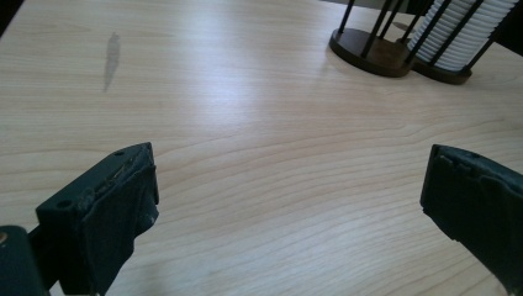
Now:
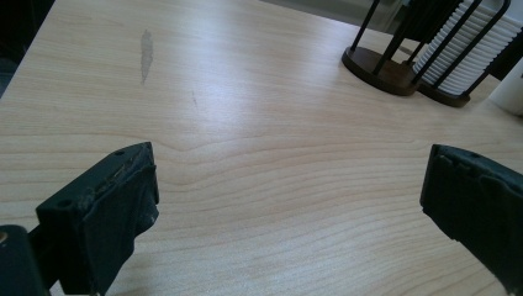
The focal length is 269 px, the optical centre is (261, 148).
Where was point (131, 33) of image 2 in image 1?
[98, 38]
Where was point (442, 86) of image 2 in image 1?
[439, 63]
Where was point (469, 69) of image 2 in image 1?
[467, 42]
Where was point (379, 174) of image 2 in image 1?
[362, 167]
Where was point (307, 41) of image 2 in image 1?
[292, 27]
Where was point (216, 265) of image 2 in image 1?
[170, 284]
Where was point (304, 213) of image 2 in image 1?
[273, 219]
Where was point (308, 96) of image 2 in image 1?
[288, 88]
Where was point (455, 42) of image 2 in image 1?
[450, 14]
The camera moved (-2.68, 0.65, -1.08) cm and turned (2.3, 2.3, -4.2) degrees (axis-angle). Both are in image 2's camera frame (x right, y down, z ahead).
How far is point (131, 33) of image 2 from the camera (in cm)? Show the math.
Match in image 1: (98, 38)
Lens distortion: small
Corrected for the turn = (98, 38) rotated by (-2.3, -2.3, 4.2) degrees = (94, 36)
Shift in x = 94 − 131 = -37 px
Pixels from centre = 94 − 261 = -167 px
Depth = (focal length × move right − pixels from centre × move ahead) / shift = (269 × (-2.68) − (-167) × (-1.08)) / (-37) = (-720.92 − 180.36) / (-37) = -901.28 / (-37) = 24.4 cm
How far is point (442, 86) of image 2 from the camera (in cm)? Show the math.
Match in image 1: (439, 63)
Lens distortion: small
Corrected for the turn = (439, 63) rotated by (-2.3, -2.3, 4.2) degrees = (427, 89)
Shift in x = 427 − 442 = -15 px
Pixels from centre = 427 − 261 = 166 px
Depth = (focal length × move right − pixels from centre × move ahead) / shift = (269 × (-2.68) − 166 × (-1.08)) / (-15) = (-720.92 − (-179.28)) / (-15) = -541.64 / (-15) = 36.1 cm
